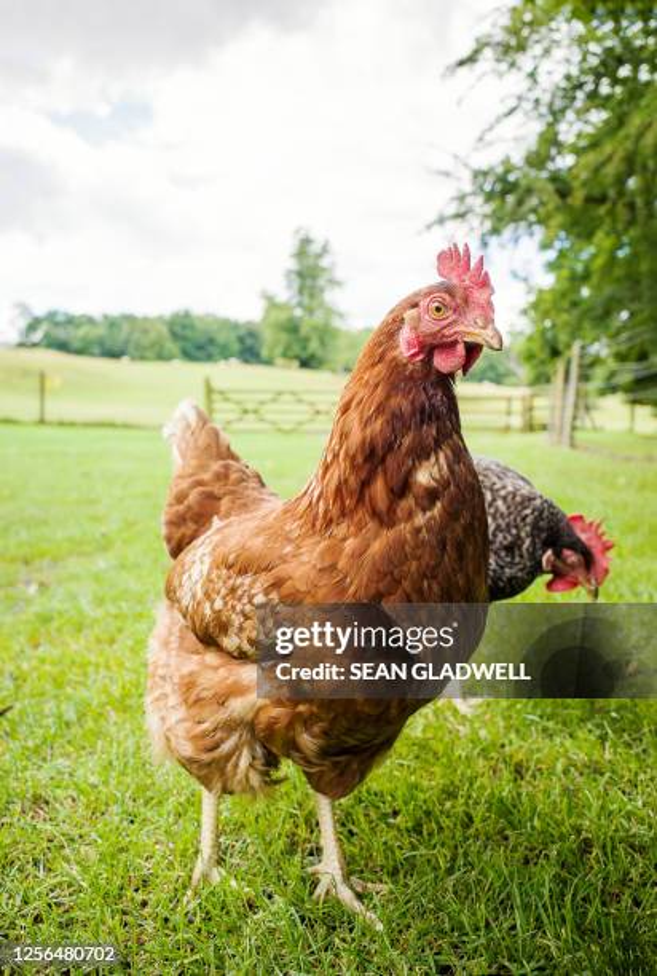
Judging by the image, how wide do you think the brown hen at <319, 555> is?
roughly 19.3 cm
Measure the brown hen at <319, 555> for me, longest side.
I'd say 40.0 cm.
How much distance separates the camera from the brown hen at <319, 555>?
The camera is 42.4 cm from the brown hen at <319, 555>.
